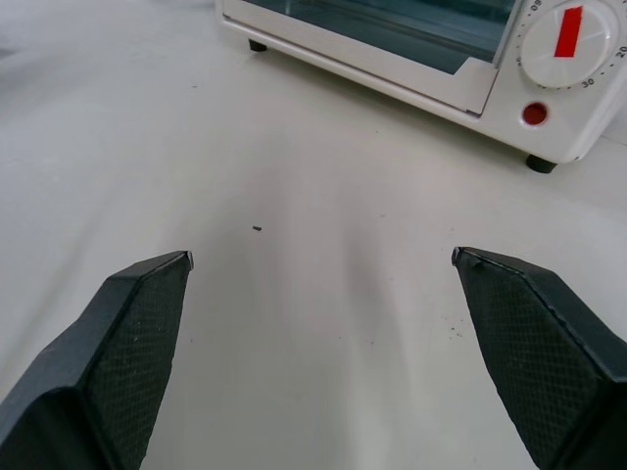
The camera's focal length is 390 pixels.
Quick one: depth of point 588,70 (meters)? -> approx. 0.190 meters
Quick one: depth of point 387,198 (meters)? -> approx. 0.226 meters
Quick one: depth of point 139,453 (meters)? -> approx. 0.070 meters
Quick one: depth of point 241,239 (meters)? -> approx. 0.198 meters
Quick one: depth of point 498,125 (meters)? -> approx. 0.230 meters
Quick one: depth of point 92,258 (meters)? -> approx. 0.183 meters
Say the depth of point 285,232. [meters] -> approx. 0.203 meters
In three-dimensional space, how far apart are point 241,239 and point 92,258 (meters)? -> approx. 0.071 meters
